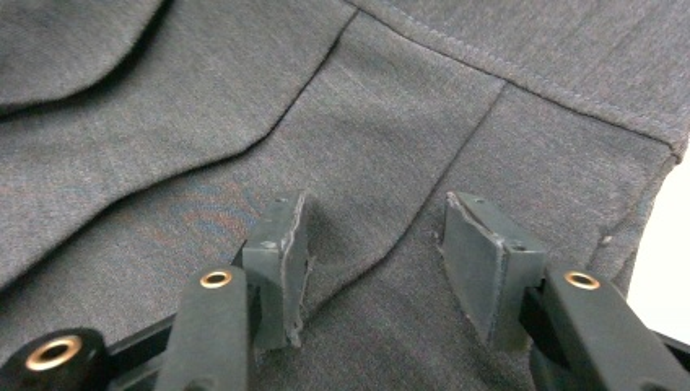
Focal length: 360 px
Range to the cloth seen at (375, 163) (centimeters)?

Relative to the camera, the cloth seen at (375, 163) sits at a depth of 12.7 cm.

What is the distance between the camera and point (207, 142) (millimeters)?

The estimated depth of point (207, 142) from the camera is 144 mm.

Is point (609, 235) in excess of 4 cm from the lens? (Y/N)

Y.

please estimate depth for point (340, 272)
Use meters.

Along the camera's viewing axis, point (340, 272) is 0.108 m out.

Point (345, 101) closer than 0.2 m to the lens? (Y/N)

Y.

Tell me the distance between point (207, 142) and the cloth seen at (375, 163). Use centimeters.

Taking depth into account, point (207, 142) and the cloth seen at (375, 163) are 7.0 cm apart.

